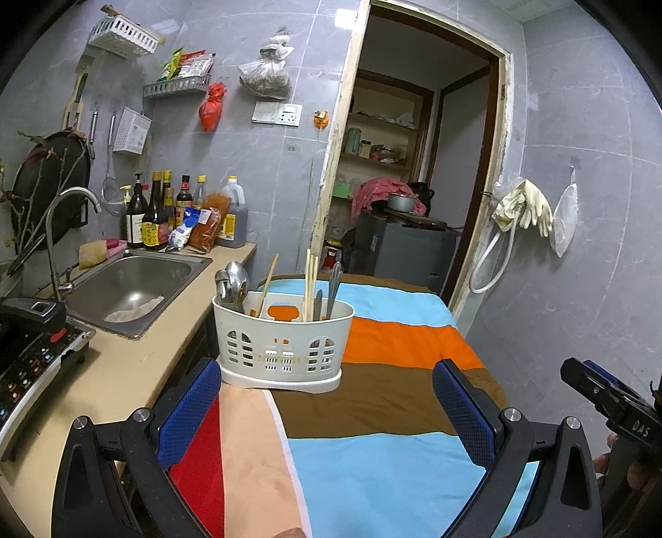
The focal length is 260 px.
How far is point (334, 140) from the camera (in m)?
0.806
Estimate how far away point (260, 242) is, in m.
0.940
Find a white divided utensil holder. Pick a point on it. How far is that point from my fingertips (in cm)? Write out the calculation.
Where the fingertips would meet: pixel (326, 355), depth ≈ 13.1 cm
White divided utensil holder: pixel (265, 351), depth ≈ 31.1 cm
Forward = object depth − fingertip depth = 31.1 − 13.1 = 18.0 cm
Right of the fingertips ≈ -7.8 cm
Down from the fingertips ≈ 4.6 cm
Distance = √(forward² + right² + down²) = √(18.0² + (-7.8)² + 4.6²) = 20.1 cm
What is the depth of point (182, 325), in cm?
42.0
